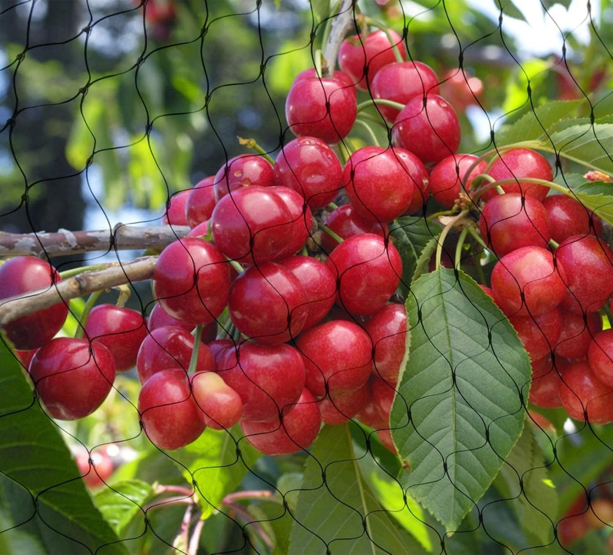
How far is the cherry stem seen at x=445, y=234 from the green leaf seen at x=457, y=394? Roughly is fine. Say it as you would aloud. Five centimetres
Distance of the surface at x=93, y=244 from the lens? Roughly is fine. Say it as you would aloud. Thirty-five centimetres
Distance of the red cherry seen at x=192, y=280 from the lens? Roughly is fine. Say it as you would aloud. Thirty-two centimetres
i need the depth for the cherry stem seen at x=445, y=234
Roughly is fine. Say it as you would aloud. Thirty-five centimetres
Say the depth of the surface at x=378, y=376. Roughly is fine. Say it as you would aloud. Thirty-five centimetres
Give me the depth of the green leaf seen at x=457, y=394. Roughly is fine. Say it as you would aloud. Thirty-four centimetres
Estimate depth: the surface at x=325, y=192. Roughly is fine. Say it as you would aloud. Thirty-five centimetres
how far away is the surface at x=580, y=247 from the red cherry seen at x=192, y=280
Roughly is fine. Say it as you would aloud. Eleven centimetres
